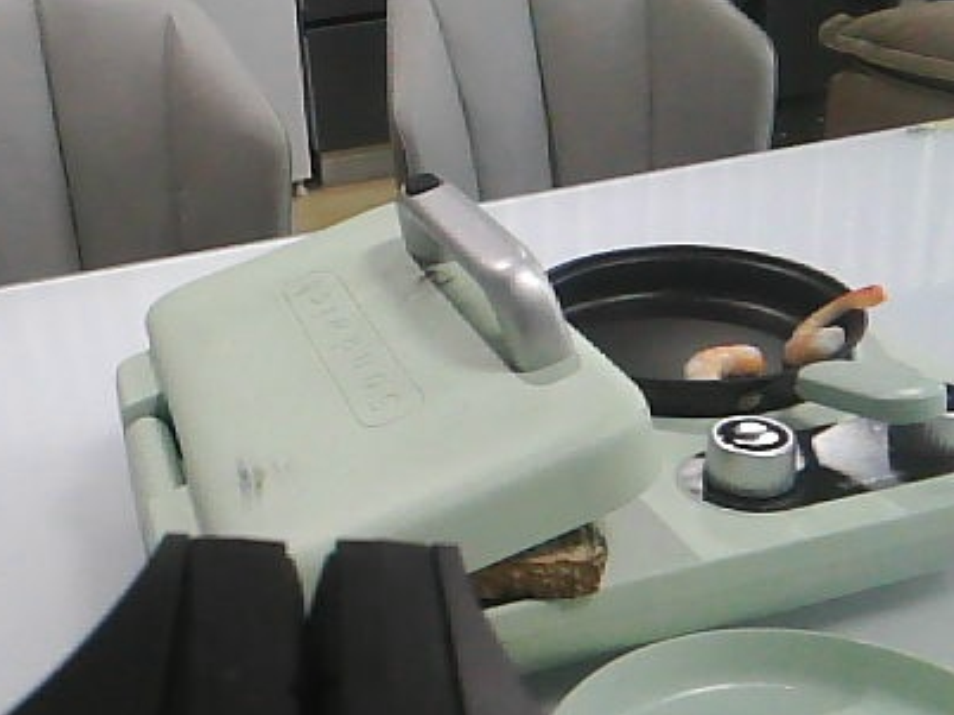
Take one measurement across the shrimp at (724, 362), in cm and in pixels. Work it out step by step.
Real size ≈ 3.4 cm
Opposite edges: (687, 362), (762, 362)
Apparent size = 762 − 687 = 75 px
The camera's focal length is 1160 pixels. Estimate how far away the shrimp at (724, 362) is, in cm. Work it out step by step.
Distance from the camera = focal length × real size / apparent size = 1160 × 3.4 / 75 = 52.6 cm
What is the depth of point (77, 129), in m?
1.340
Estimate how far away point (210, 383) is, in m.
0.506
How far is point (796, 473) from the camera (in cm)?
46.2
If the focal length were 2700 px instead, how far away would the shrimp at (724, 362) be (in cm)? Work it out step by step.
Distance from the camera = focal length × real size / apparent size = 2700 × 3.4 / 75 = 122.4 cm
